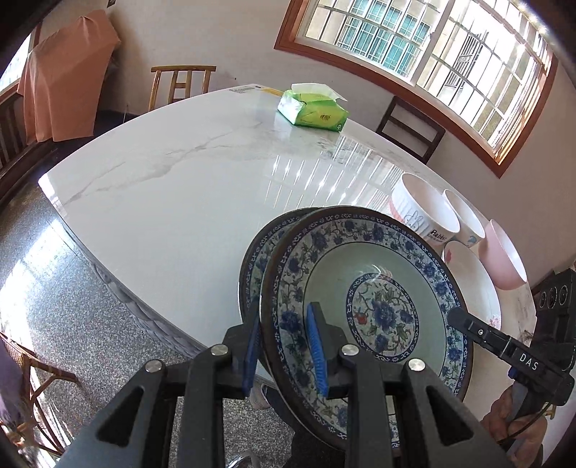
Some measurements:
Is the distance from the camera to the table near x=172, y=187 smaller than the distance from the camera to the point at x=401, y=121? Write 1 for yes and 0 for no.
1
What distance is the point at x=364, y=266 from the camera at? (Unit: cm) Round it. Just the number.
18
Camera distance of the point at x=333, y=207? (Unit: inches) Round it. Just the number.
7
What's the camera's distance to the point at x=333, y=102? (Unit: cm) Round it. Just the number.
41
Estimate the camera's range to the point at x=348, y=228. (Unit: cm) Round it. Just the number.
18
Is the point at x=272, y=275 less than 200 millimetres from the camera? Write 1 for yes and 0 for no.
1
